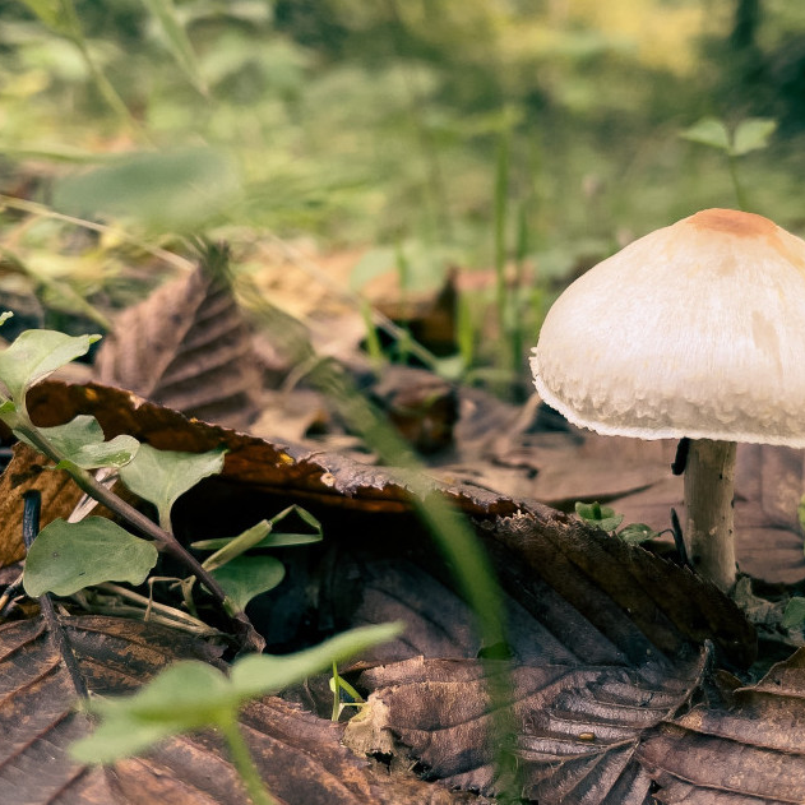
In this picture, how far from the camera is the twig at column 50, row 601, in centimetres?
10.1 centimetres
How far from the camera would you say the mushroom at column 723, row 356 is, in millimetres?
99 millimetres
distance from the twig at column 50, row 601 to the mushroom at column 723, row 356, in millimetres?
67 millimetres
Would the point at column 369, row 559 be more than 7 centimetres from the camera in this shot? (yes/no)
Yes
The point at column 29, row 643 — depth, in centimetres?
9.8 centimetres
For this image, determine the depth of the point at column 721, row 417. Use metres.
0.099 metres
